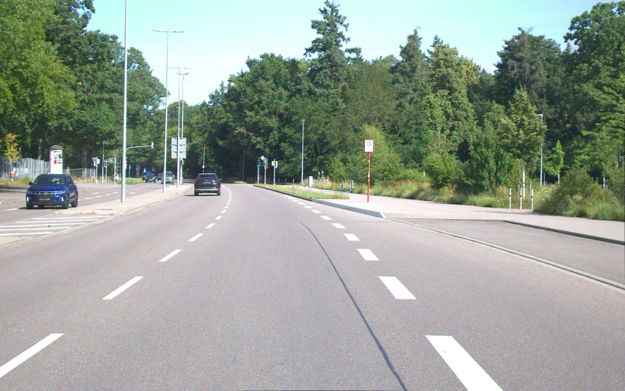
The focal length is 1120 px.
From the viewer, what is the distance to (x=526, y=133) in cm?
5482

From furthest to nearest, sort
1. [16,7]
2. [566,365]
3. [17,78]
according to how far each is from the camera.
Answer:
[17,78], [16,7], [566,365]

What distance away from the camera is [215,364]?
881 centimetres

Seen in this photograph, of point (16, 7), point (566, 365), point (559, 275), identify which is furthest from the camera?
point (16, 7)

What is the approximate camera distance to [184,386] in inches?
311

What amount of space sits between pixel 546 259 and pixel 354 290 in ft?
21.2

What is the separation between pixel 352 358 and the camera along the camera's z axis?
9130 millimetres

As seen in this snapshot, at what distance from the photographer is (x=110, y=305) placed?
495 inches

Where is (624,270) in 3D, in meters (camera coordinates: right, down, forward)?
(4.94, 1.23, 17.54)

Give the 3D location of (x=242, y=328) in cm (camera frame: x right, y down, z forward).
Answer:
(-66, 131, 1077)

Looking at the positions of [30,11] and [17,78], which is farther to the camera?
[17,78]

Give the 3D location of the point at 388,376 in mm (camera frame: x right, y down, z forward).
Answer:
(582, 1365, 8299)

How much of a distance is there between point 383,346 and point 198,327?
2.05 metres

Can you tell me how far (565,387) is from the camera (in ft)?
26.5

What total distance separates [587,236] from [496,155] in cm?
3457

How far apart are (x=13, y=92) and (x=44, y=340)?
204 ft

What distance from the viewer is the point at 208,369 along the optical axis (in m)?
8.64

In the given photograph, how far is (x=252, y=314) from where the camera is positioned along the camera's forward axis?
1181cm

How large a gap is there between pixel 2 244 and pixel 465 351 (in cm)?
1493

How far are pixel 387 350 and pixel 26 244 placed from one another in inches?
593

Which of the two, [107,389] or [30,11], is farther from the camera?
[30,11]

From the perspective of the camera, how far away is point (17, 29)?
58.9m

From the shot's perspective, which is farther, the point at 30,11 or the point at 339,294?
the point at 30,11
